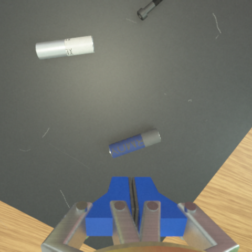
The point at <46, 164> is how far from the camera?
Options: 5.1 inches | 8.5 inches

8.5 inches

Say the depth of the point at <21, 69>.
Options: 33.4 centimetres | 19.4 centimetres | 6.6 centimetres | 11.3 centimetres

19.4 centimetres

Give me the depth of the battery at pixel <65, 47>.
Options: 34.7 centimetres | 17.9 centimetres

17.9 centimetres

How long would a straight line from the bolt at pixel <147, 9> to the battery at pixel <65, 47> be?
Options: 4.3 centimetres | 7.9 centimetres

7.9 centimetres

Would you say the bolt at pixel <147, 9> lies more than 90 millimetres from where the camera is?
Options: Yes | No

Yes

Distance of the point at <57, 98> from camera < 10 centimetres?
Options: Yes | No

No

